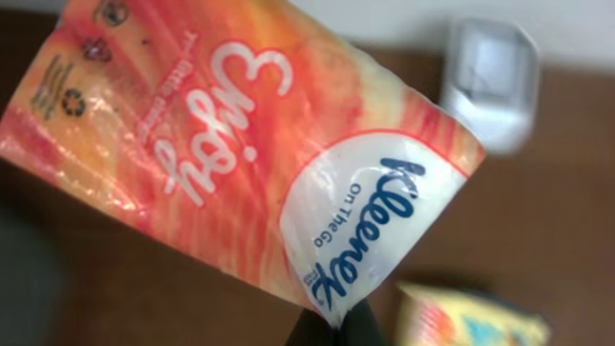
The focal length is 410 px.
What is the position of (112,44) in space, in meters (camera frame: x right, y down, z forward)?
(-0.042, -0.028, 0.089)

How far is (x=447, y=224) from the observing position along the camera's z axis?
17.44 inches

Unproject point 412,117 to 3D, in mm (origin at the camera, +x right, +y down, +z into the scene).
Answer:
(21, -11, 80)

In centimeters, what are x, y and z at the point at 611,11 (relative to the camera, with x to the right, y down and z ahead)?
(35.1, -18.6, 42.9)

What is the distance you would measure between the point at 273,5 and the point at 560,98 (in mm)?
541

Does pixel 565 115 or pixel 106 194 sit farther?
pixel 565 115

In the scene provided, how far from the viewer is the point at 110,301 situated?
16.29 inches

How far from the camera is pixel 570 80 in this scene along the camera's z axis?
513 mm

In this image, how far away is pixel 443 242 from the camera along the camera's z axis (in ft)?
1.431

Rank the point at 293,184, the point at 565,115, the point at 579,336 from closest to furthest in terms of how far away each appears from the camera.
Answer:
the point at 293,184 < the point at 579,336 < the point at 565,115

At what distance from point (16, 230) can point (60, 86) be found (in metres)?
0.390

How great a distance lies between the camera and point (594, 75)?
0.517 m

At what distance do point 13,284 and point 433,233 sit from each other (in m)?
0.406

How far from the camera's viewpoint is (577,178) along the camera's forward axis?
0.464 metres

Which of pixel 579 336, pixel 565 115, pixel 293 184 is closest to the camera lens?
pixel 293 184

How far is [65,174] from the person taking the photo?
8.8cm

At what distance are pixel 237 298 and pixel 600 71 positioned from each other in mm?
555

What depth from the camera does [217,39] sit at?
0.284 feet

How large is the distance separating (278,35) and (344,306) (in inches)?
2.26

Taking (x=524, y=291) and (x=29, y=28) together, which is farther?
(x=29, y=28)

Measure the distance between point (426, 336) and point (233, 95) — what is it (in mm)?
352

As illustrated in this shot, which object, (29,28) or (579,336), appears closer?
(579,336)

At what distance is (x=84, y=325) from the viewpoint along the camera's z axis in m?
0.407
